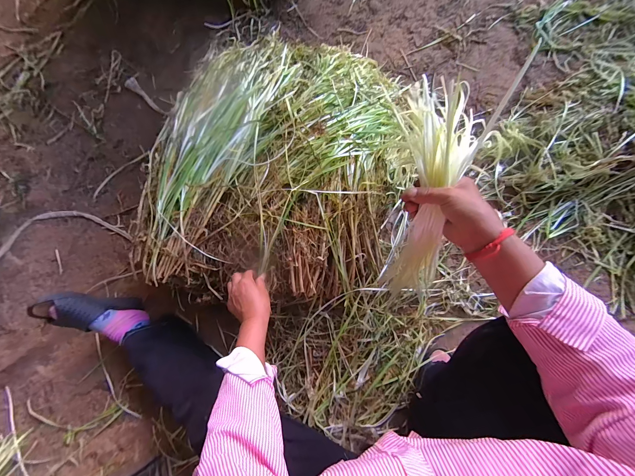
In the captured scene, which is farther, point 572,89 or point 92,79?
point 92,79

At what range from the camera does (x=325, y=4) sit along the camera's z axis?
0.905m

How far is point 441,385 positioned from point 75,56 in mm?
1506

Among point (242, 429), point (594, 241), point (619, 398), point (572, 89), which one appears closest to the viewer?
point (619, 398)

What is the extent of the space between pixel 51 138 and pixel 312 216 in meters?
0.978

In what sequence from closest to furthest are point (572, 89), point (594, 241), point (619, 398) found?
1. point (619, 398)
2. point (594, 241)
3. point (572, 89)

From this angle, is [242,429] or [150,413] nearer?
[242,429]

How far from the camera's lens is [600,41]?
0.774 meters

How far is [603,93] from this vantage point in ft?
2.247

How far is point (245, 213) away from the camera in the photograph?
1.862 ft

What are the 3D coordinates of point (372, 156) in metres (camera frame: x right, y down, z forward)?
(0.122, -0.181, 0.591)

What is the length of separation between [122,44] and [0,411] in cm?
120.6

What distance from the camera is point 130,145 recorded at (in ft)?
2.842

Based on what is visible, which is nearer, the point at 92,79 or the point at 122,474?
the point at 122,474

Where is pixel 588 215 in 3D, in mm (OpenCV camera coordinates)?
(649, -54, 638)

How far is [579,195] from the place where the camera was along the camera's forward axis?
0.659 metres

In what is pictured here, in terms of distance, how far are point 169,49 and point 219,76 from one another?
0.514m

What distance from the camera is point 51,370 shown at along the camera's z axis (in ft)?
2.410

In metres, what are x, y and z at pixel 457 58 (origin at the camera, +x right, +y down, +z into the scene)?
(0.431, -0.551, 0.819)

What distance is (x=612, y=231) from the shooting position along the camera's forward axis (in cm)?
63.6

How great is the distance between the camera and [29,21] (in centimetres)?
102.3

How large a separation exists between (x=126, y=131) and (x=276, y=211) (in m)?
0.696

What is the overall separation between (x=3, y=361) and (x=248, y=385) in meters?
0.877
